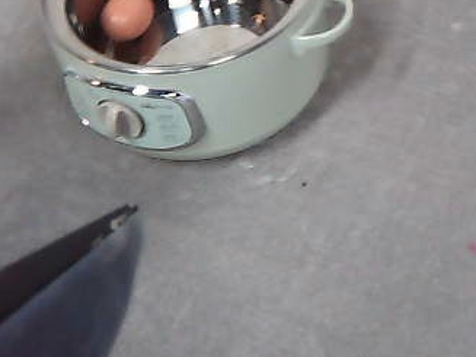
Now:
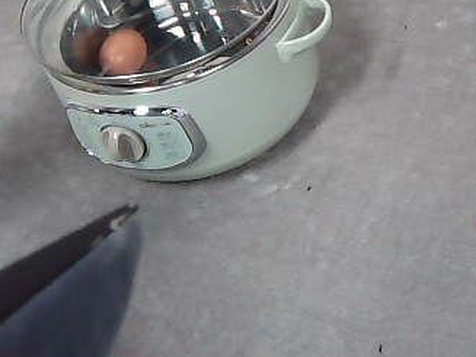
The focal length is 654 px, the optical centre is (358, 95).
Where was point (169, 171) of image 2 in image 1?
[164, 151]
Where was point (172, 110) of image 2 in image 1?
[176, 93]
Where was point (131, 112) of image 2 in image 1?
[132, 91]
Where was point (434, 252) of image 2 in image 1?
[424, 270]
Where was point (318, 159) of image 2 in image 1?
[316, 154]
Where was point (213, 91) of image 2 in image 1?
[221, 79]
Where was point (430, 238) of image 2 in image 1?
[421, 254]
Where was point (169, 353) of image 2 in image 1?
[146, 339]
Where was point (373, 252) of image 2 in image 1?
[362, 262]
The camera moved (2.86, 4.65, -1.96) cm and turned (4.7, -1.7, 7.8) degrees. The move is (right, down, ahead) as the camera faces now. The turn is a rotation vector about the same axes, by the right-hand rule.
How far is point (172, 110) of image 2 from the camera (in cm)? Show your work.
In image 1: (176, 93)
Lens distortion: small
With the camera's turn undone = (176, 93) rotated by (-4.7, 1.7, -7.8) degrees = (201, 170)
Parallax in y = 170 - 110 = 60 px
Pixels from centre = 170 - 95 = 75 px
Depth = (focal length · move down - pixels from centre · move ahead) / parallax = (654 · 4.65 - 75 · (-1.96)) / 60 = (3041.1 - (-147)) / 60 = 3188.1 / 60 = 53.1 cm
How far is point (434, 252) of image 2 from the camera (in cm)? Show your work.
In image 1: (424, 270)
Lens distortion: small
With the camera's turn undone = (424, 270) rotated by (-4.7, 1.7, -7.8) degrees = (473, 317)
Parallax in y = 317 - 252 = 65 px
Pixels from centre = 317 - 95 = 222 px
Depth = (focal length · move down - pixels from centre · move ahead) / parallax = (654 · 4.65 - 222 · (-1.96)) / 65 = (3041.1 - (-435.12)) / 65 = 3476.22 / 65 = 53.5 cm
